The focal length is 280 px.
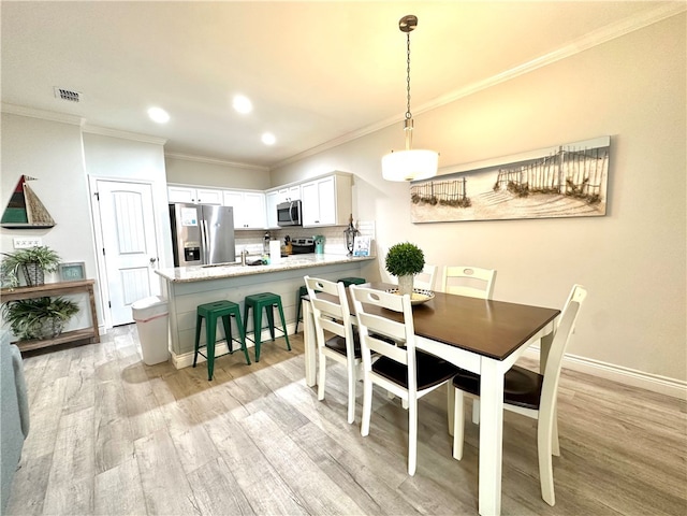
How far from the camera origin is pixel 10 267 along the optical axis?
9.99 ft

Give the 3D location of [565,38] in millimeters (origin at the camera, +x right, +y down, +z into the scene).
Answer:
(1770, -1752, 2217)

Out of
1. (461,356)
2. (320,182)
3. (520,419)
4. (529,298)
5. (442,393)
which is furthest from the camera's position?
(320,182)

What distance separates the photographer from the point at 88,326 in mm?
3592

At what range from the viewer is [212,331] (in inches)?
98.6

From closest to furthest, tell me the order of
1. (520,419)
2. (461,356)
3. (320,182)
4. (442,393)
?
(461,356) < (520,419) < (442,393) < (320,182)

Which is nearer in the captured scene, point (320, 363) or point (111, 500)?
point (111, 500)

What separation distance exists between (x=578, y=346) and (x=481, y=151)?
6.80 feet

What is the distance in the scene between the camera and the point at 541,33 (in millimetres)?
2160

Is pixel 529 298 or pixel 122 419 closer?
pixel 122 419

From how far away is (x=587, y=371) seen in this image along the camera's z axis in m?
2.46

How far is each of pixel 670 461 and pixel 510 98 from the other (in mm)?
2920

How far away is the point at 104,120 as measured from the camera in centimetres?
350

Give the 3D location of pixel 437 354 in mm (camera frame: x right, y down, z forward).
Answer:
(470, 481, 1391)

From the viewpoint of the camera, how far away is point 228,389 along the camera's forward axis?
233cm

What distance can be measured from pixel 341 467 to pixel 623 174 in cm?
292

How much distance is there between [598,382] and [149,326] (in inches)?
160

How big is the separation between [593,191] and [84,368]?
494cm

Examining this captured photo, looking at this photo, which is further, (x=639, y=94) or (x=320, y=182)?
(x=320, y=182)

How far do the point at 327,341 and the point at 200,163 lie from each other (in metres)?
4.74

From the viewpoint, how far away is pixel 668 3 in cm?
190

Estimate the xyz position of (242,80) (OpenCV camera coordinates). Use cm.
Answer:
(-96, -169, 264)

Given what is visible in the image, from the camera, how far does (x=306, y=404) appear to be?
6.89 ft
